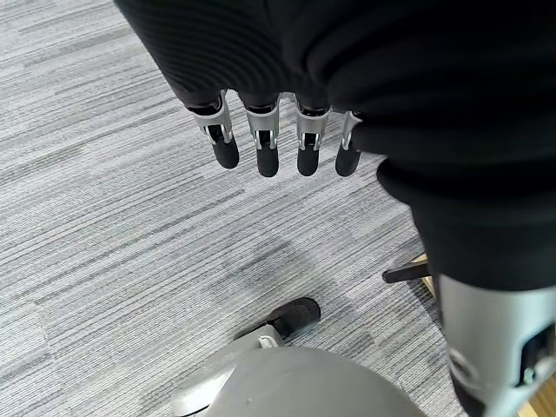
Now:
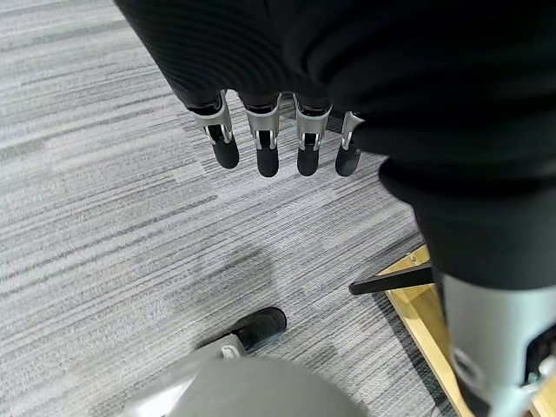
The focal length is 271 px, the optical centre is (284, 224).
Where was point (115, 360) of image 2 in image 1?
[160, 351]
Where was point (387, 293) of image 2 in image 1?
[424, 279]
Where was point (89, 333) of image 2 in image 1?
[135, 327]
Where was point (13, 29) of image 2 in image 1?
[41, 41]
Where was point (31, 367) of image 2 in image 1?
[84, 361]
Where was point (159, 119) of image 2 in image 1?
[184, 118]
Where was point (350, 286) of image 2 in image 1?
[383, 274]
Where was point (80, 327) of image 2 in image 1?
[126, 322]
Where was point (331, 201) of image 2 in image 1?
[358, 188]
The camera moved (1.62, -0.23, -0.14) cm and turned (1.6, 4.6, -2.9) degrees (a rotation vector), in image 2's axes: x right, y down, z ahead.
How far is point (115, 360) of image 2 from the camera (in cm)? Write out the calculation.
Match in image 1: (160, 351)
Lens distortion: small
Without the rotation = (160, 351) rotated by (-1.6, -4.6, 2.9) degrees = (124, 359)
Disparity in x = 124 − 115 = 9 px, too small to triangulate
Depth ≈ 49.0 cm
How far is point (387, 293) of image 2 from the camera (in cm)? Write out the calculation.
Match in image 1: (424, 279)
Lens distortion: small
Without the rotation = (424, 279) rotated by (-1.6, -4.6, 2.9) degrees = (395, 291)
Disparity in x = 395 − 387 = 8 px, too small to triangulate
Depth ≈ 53.0 cm
